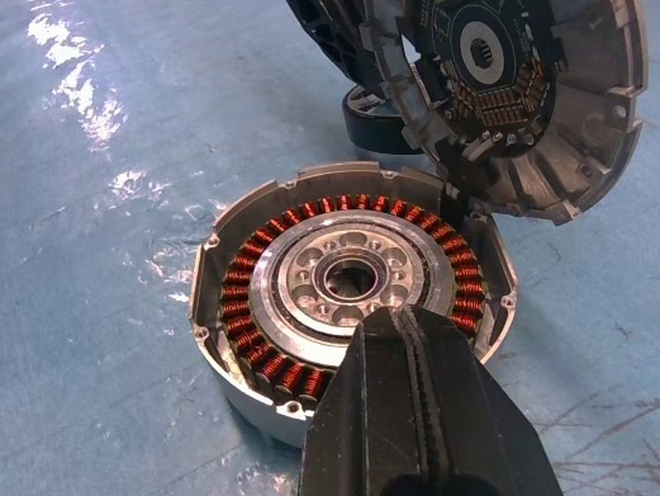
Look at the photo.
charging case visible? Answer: No
Point to the lid. (Use "unknown" if it's out of view.) Answer: [512, 75]
Give me the range from the camera to the motor housing @ [354, 279]. (in inches)
(Use "unknown" if it's out of view.) Answer: About 6.3 inches
